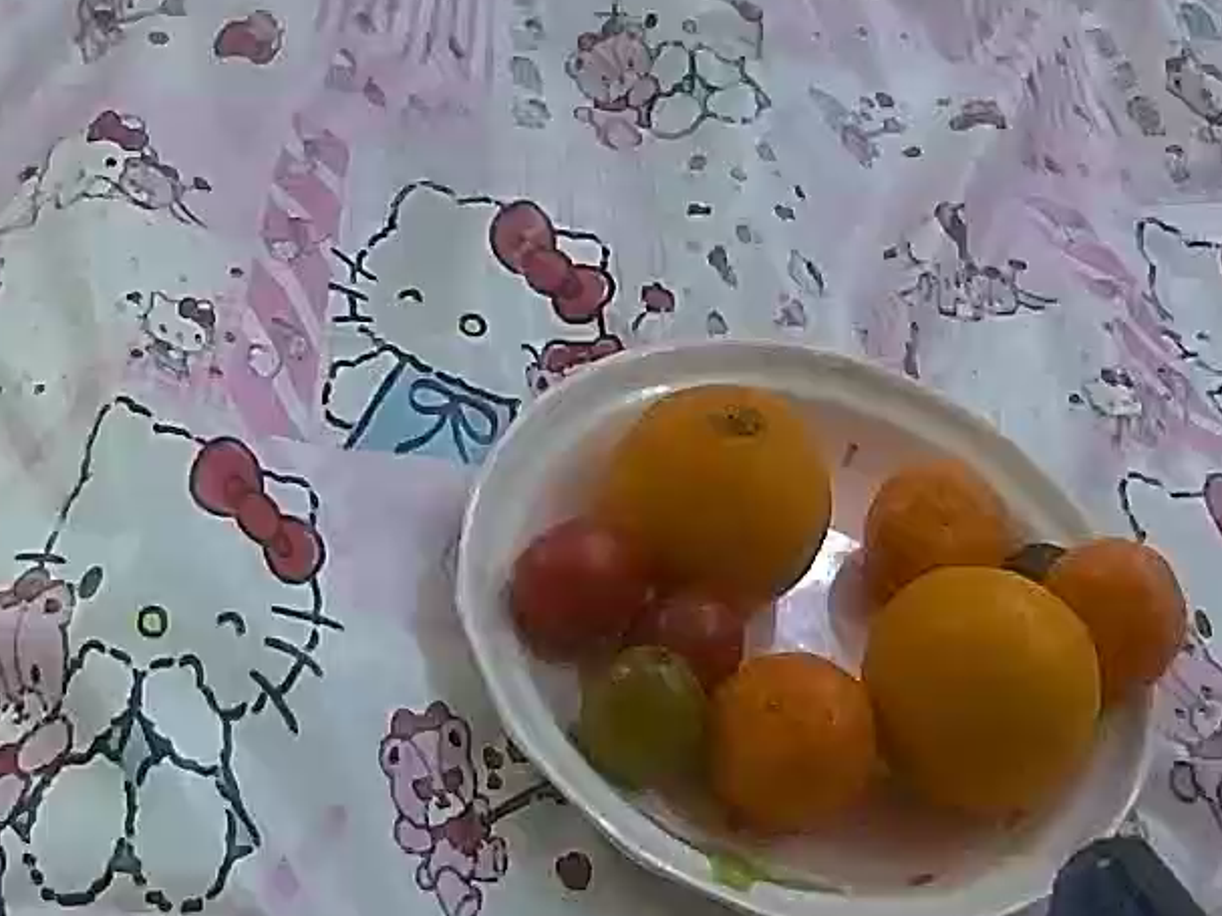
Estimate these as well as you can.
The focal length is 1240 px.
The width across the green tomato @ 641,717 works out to 3 centimetres.
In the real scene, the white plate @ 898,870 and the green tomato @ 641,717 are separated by 8 centimetres, point to point.
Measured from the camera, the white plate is 29 centimetres away.
